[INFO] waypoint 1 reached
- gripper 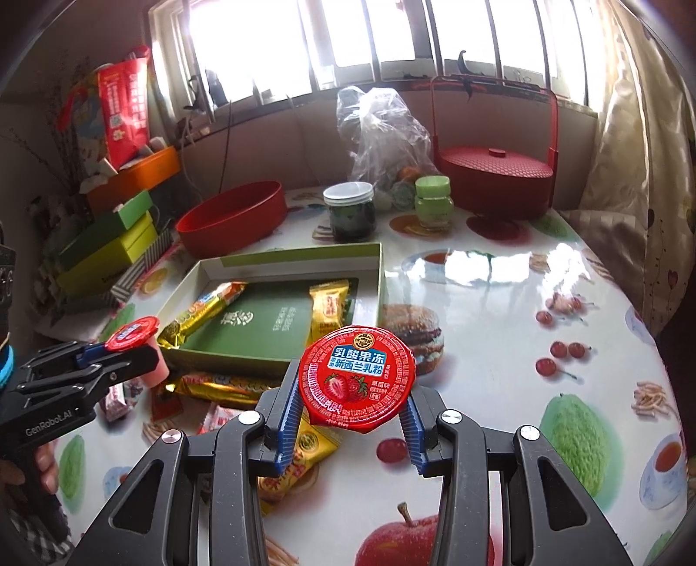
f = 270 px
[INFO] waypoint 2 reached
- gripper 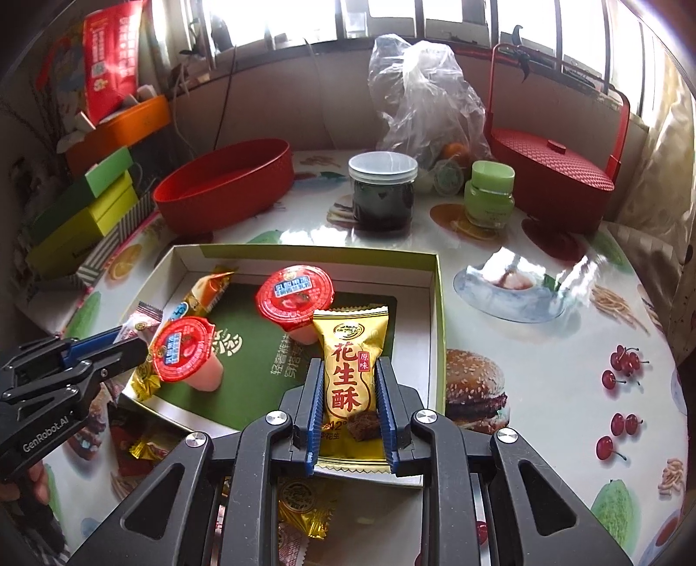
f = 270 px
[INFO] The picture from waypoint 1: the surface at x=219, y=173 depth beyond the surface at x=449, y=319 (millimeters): 363
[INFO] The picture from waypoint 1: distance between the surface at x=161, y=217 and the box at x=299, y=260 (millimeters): 506
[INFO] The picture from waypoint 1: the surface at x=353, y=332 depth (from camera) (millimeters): 115
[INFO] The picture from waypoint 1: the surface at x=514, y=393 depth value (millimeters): 161
